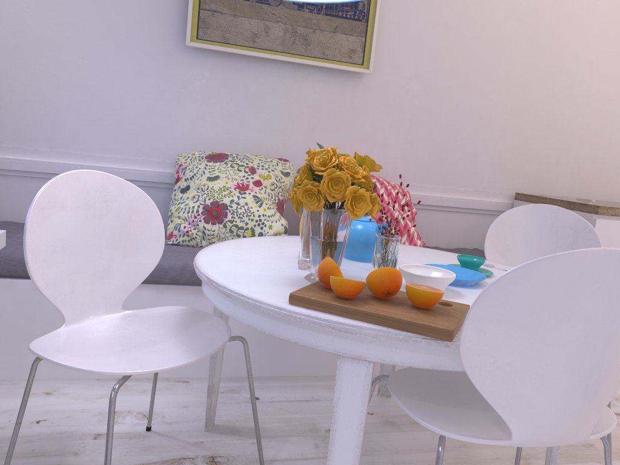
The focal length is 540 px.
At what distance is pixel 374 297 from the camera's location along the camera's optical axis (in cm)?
118

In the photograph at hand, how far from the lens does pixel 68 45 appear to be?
8.27ft

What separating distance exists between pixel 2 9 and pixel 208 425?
206cm

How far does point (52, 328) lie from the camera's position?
2007 millimetres

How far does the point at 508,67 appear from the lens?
314 cm

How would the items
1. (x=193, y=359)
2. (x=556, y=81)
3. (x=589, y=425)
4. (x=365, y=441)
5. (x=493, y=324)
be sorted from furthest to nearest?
(x=556, y=81) → (x=365, y=441) → (x=193, y=359) → (x=589, y=425) → (x=493, y=324)

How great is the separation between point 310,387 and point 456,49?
204 cm

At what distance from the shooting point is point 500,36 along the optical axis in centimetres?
309

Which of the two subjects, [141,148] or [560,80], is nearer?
[141,148]

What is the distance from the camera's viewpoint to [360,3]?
9.13ft

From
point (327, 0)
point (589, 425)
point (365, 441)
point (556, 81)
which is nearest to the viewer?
point (589, 425)

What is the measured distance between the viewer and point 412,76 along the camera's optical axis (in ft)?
9.83

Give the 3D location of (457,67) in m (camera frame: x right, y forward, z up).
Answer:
(0.84, 3.06, 0.94)

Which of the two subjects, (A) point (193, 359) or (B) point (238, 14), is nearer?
(A) point (193, 359)

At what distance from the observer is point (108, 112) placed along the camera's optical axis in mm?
2616

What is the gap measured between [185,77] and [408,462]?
6.63ft

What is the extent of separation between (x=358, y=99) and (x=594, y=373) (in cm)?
219

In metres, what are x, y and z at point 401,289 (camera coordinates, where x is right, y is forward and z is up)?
(0.24, 1.38, -0.15)

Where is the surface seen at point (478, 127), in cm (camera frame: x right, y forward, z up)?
(99, 316, 62)

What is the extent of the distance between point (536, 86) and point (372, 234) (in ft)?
6.96

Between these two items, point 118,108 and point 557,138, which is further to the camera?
point 557,138

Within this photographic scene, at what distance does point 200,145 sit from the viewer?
276 cm

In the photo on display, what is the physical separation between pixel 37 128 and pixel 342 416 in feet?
7.08
